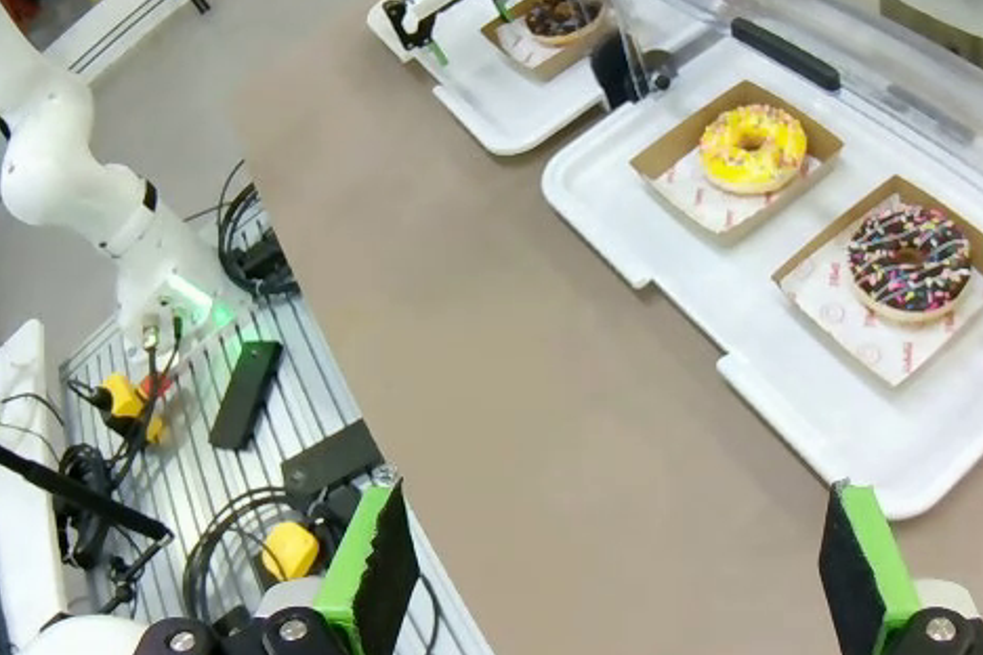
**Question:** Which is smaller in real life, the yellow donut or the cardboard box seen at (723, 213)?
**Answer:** The yellow donut

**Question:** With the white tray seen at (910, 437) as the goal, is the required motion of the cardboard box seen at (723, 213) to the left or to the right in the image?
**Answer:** Right

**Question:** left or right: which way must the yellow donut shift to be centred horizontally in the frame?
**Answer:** Left

